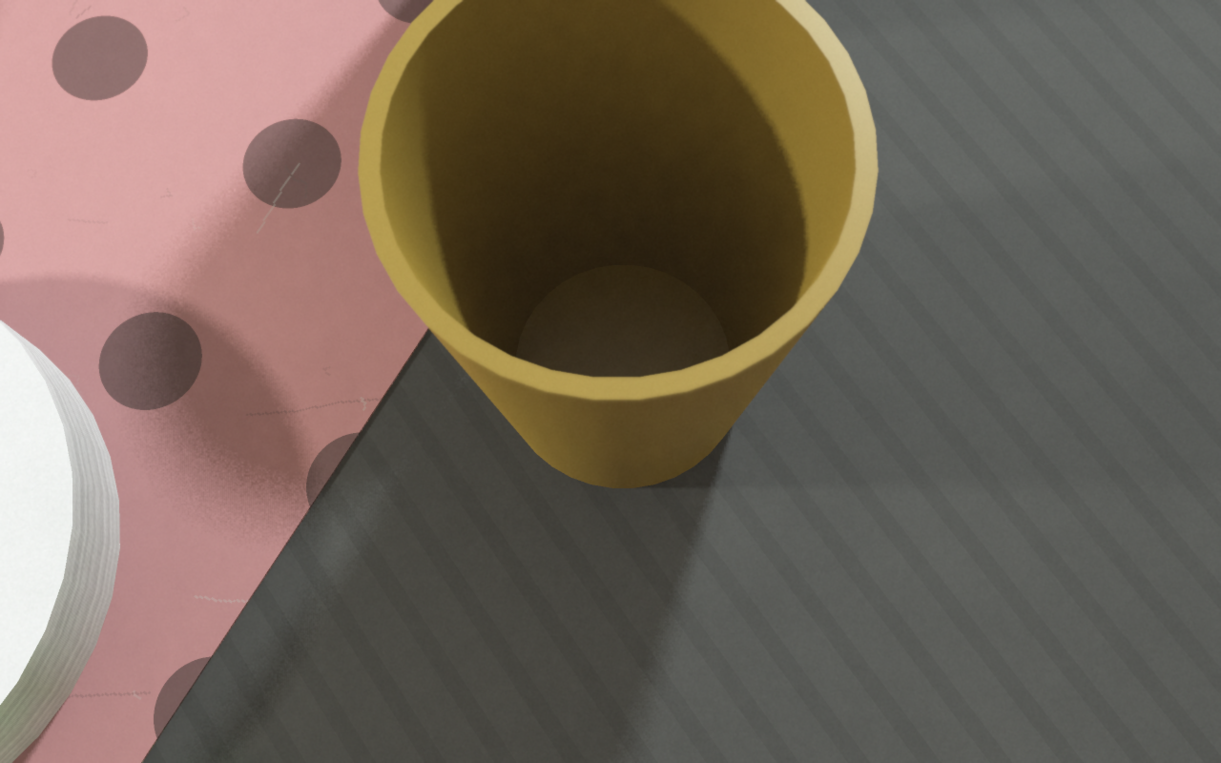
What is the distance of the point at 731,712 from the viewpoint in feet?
0.854

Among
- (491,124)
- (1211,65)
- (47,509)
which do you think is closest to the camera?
(491,124)

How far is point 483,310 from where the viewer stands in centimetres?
24.9

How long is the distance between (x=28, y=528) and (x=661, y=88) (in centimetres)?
13.9

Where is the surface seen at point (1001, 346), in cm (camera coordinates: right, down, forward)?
(8.1, -0.7, 28.1)

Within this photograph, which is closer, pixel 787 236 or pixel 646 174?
pixel 787 236

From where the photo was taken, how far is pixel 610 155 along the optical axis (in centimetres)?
24.6

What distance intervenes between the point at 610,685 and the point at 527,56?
121mm

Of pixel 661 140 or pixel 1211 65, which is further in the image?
pixel 1211 65

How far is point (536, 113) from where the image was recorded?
0.747ft

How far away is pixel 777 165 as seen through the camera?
0.221 m

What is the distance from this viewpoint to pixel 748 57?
20.8 centimetres

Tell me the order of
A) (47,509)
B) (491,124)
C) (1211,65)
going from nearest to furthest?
(491,124) → (47,509) → (1211,65)

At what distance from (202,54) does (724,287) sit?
13.1 cm

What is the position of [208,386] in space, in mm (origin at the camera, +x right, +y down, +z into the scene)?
(-83, 1, 281)

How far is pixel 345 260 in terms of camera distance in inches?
11.36

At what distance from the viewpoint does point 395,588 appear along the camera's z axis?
0.268 metres

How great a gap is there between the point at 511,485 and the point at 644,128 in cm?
7.9

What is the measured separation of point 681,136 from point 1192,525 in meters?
0.130

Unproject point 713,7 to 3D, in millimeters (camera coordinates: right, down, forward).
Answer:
(15, -56, 203)

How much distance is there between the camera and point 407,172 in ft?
0.657

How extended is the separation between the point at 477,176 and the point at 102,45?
0.127m
